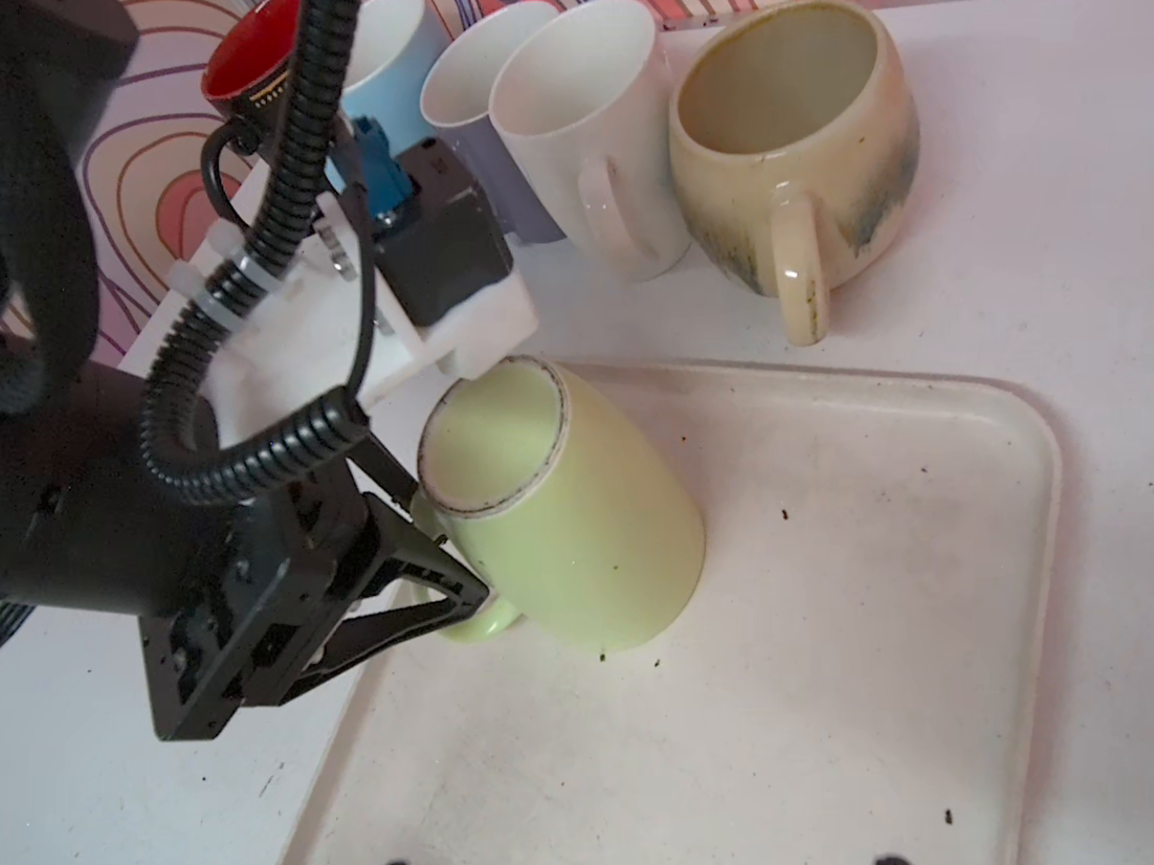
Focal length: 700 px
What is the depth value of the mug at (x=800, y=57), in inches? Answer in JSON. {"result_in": 11.7}
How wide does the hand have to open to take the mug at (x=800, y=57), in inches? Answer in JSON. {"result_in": 4.2}
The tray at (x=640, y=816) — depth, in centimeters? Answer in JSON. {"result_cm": 26.2}
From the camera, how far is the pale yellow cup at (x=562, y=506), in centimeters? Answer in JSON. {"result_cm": 22.3}
